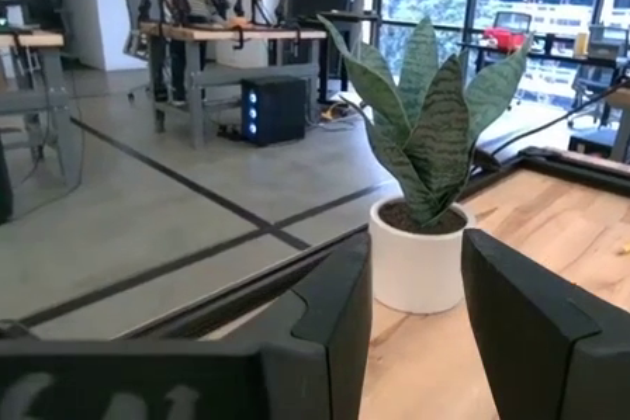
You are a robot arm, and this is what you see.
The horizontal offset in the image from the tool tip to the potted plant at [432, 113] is 3 cm right.
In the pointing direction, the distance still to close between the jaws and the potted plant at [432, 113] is 22 cm.
